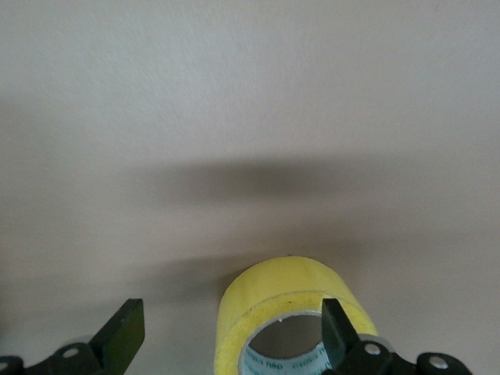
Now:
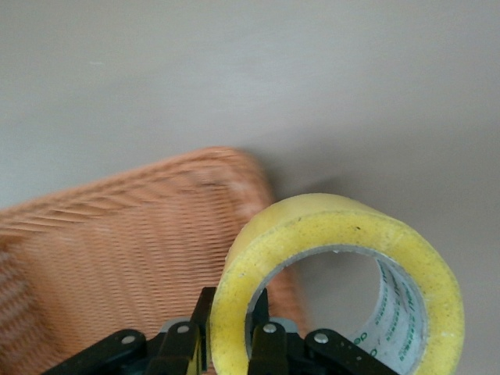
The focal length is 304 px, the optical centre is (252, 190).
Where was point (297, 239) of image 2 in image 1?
moved
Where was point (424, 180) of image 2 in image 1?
[173, 220]
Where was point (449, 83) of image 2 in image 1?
[219, 97]
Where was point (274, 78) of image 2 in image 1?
out of view
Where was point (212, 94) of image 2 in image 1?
out of view
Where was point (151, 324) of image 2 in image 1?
out of view
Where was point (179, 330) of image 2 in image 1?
on the gripper
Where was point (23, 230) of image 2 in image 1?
out of view
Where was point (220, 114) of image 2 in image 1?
out of view
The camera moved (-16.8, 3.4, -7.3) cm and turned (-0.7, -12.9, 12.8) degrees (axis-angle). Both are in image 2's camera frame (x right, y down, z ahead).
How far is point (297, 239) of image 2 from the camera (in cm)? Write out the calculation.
Same point in image 1: it moved, so can't triangulate
Depth by eye ≈ 12.6 cm
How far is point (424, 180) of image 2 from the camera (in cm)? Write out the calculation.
Same point in image 1: (173, 220)
Lens distortion: small
With the camera's turn undone = (173, 220) rotated by (0.7, 12.9, -12.8) degrees = (251, 224)
Shift in x = 251 − 424 = -173 px
Pixels from centre = 251 − 252 = -1 px
Depth = (focal length × move right − pixels from centre × move ahead) ÷ shift = (304 × (-16.8) − (-1) × (-7.3)) ÷ (-173) = (-5107.2 − 7.3) ÷ (-173) = -5114.5 ÷ (-173) = 29.6 cm
